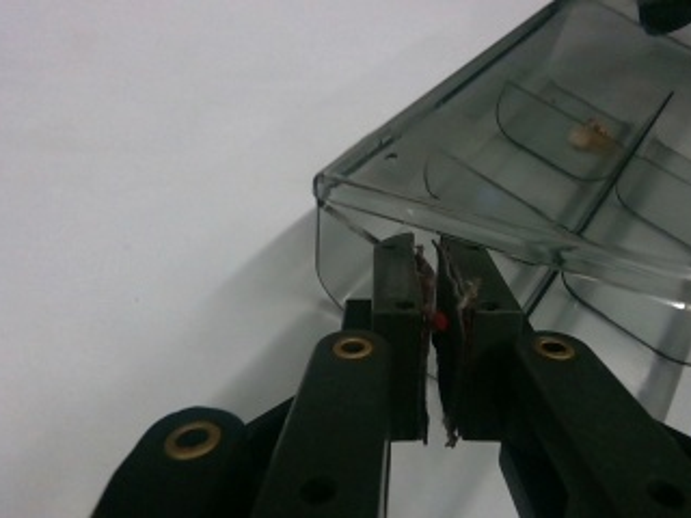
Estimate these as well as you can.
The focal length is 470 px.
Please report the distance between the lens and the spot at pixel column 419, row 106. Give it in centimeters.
Approximately 14.6 cm

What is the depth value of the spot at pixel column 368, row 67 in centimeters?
Approximately 23.4 cm

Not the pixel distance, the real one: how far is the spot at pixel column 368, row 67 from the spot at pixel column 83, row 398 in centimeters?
Approximately 18.7 cm

